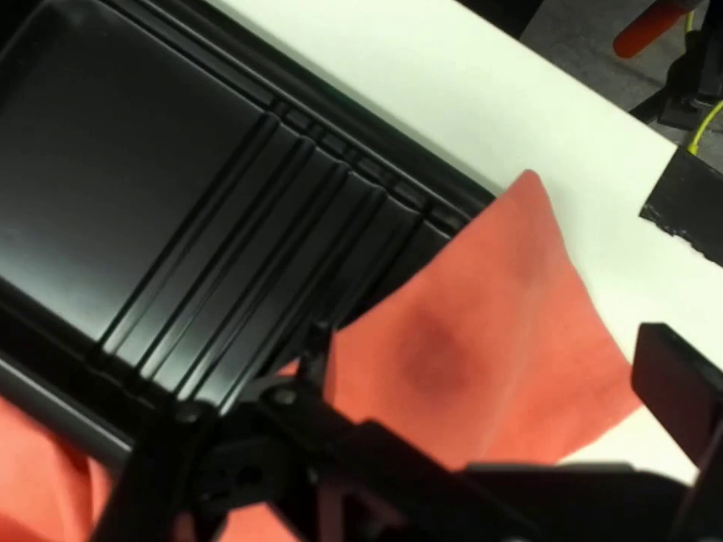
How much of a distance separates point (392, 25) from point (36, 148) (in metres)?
0.152

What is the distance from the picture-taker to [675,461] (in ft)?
0.724

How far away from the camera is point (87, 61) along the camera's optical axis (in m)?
0.226

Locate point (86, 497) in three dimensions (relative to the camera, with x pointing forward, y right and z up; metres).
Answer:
(0.194, -0.095, -0.079)

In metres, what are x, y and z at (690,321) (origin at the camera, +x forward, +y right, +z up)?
(0.224, 0.135, -0.021)

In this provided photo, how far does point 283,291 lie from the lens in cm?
22.2

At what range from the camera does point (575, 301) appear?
0.218m

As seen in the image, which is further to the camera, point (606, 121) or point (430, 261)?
point (606, 121)

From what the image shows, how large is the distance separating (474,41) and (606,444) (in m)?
0.174

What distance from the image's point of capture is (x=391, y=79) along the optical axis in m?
0.228

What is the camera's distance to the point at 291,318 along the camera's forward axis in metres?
0.221

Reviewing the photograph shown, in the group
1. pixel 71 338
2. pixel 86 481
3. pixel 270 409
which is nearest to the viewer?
pixel 270 409

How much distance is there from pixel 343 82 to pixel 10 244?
0.148 metres

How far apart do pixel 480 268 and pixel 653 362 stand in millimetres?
69

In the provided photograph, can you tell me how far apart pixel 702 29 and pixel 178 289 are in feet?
1.036

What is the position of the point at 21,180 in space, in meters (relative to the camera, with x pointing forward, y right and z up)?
(0.224, -0.135, 0.036)

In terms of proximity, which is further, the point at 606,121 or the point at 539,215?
the point at 606,121

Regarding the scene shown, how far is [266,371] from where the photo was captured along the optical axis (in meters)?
0.220

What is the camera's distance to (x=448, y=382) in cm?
20.0

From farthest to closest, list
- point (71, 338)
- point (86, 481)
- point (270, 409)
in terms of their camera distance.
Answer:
point (71, 338)
point (86, 481)
point (270, 409)

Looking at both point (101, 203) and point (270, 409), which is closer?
point (270, 409)

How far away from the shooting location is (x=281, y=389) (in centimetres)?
11.6

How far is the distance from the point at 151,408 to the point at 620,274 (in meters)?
0.196
